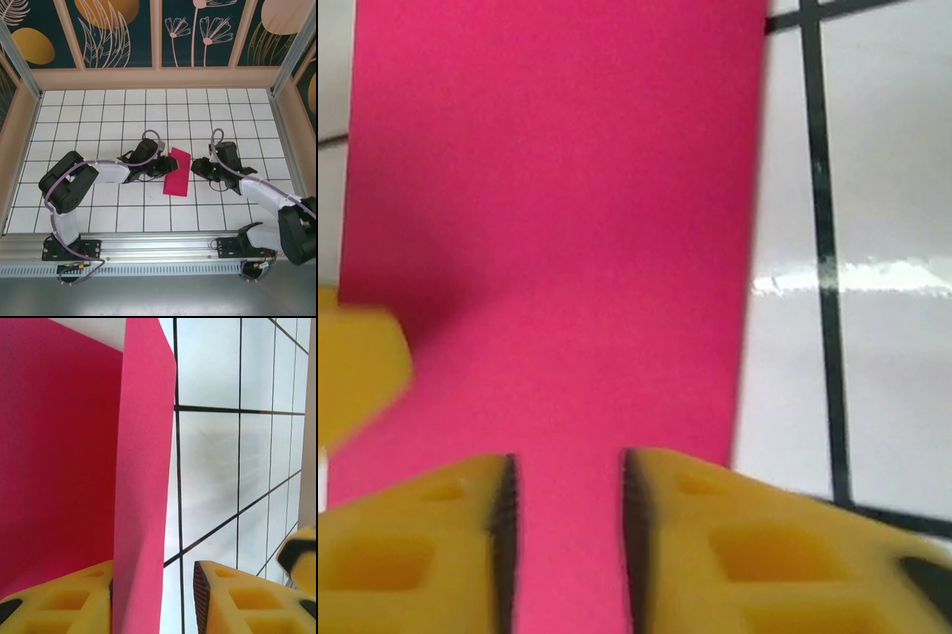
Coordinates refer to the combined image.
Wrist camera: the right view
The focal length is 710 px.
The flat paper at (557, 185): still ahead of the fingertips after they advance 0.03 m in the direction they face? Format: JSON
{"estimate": true}
